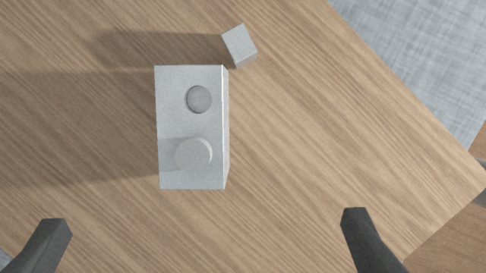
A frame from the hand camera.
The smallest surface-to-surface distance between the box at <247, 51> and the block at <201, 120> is 0.8 centimetres.
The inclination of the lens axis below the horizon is 82 deg.
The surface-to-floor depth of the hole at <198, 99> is 1.2 centimetres.
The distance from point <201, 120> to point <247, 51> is 6.4 centimetres.
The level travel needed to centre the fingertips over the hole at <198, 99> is 4.8 centimetres.
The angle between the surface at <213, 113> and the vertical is 90 deg.
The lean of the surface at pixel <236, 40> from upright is 90 deg.
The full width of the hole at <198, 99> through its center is 2.1 centimetres.
